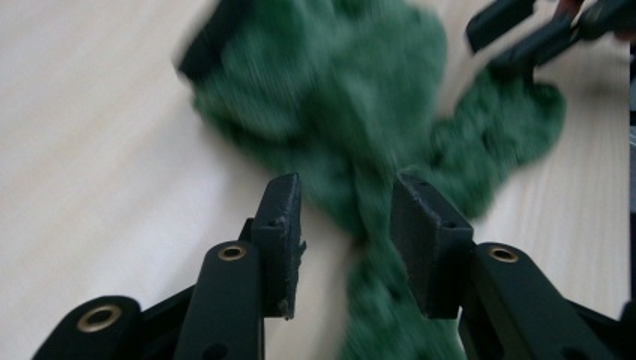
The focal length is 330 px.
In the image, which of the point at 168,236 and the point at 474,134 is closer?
the point at 168,236

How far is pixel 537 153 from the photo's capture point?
0.212 metres

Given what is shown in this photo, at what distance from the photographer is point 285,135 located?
0.161 m

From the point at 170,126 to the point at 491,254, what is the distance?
185 mm

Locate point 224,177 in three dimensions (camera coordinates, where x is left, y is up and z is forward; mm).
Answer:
(53, 1, 185)

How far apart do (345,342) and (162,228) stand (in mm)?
108

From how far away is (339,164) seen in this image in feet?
0.533

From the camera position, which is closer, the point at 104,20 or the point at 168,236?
the point at 168,236

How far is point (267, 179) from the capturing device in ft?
0.616

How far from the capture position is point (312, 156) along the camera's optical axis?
0.164 m

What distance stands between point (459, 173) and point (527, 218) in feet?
0.190

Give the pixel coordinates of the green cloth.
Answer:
[353,135]

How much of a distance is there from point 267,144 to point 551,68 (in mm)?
247

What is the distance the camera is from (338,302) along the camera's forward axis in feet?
0.535

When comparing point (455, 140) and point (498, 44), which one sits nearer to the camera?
point (455, 140)

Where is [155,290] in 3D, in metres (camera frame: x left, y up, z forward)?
(0.078, -0.053, 0.155)

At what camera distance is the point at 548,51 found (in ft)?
0.557

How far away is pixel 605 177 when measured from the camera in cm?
22.0
